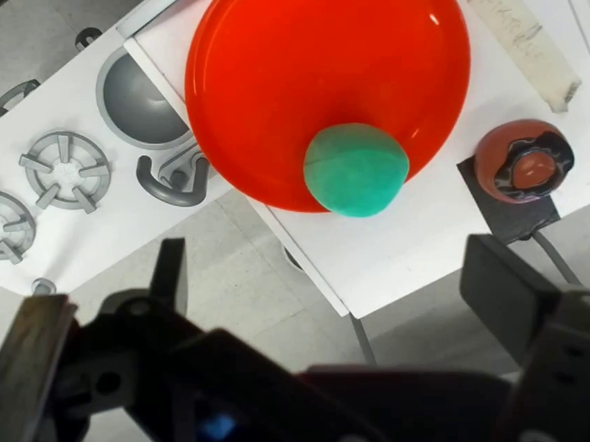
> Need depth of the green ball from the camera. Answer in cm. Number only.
31.8
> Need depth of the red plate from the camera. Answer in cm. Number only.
33.0
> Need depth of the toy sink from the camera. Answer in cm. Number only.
77.5
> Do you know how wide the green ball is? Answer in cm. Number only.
6.6
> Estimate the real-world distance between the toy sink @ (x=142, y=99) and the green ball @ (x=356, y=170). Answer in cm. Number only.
52.3
